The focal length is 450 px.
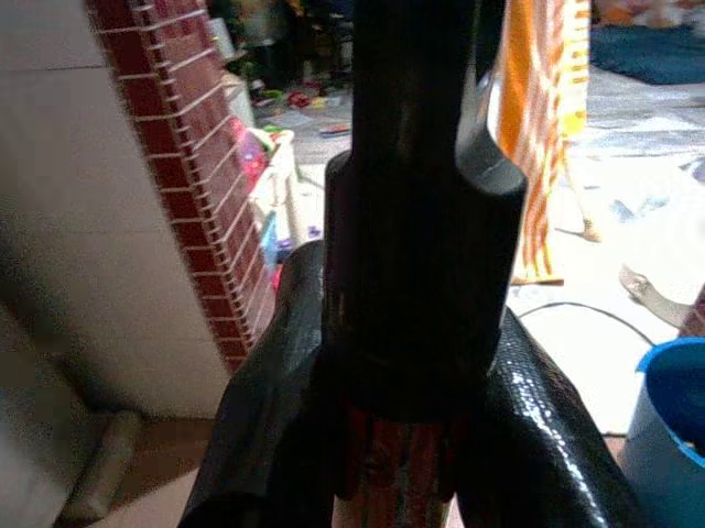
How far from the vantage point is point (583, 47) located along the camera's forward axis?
106.2cm

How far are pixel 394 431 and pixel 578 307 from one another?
3.958 feet

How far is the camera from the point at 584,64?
1088mm

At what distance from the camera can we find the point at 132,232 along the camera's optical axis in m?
0.660

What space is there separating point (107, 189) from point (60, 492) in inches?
21.66

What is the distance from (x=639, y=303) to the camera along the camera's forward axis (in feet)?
3.658

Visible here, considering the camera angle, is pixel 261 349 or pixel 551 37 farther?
pixel 551 37

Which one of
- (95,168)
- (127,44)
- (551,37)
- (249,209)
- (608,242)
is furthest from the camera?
(608,242)

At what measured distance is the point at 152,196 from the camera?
61.1 centimetres

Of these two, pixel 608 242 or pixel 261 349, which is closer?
pixel 261 349

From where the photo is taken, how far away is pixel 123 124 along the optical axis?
551 millimetres

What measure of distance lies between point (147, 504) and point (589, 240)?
1.302 meters

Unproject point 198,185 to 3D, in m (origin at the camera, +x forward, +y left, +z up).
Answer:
(0.599, 0.209, 0.102)

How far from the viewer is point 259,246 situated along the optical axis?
0.836 meters

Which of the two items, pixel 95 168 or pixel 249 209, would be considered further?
pixel 249 209

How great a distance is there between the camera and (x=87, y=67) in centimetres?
51.4

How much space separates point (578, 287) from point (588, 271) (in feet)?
0.265

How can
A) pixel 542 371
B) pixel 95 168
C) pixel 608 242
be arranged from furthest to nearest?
pixel 608 242
pixel 95 168
pixel 542 371

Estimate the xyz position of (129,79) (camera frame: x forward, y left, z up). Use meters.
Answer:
(0.516, 0.260, 0.210)

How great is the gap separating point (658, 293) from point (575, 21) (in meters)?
0.651

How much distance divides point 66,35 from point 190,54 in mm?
135

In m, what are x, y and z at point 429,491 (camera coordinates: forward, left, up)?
(0.069, -0.011, -0.035)

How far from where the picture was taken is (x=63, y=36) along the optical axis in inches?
19.59
